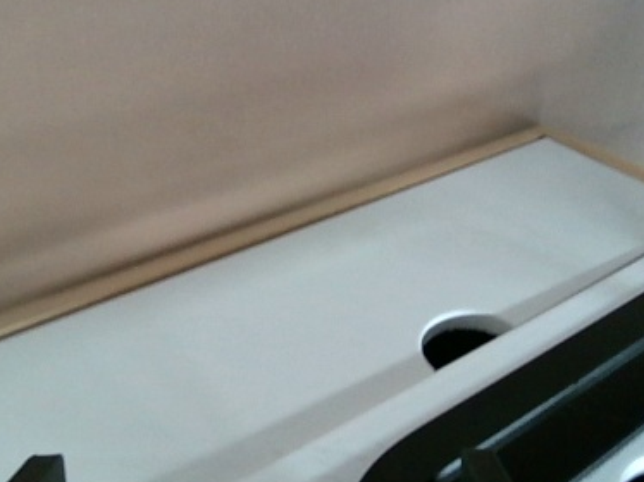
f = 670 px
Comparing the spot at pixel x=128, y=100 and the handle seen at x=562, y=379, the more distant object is the spot at pixel x=128, y=100.
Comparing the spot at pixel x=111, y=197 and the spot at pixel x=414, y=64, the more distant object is the spot at pixel x=414, y=64.
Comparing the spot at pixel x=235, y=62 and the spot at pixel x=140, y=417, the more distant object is the spot at pixel x=235, y=62.
